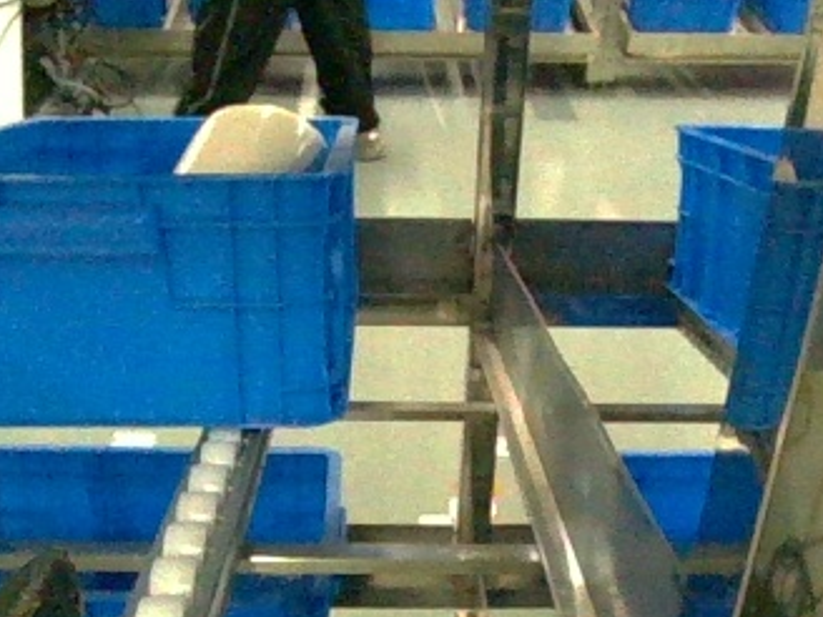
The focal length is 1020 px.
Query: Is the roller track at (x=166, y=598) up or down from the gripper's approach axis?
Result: Down
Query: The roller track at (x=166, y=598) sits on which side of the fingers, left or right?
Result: Left
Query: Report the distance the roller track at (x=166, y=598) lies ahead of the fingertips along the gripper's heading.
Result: 279mm
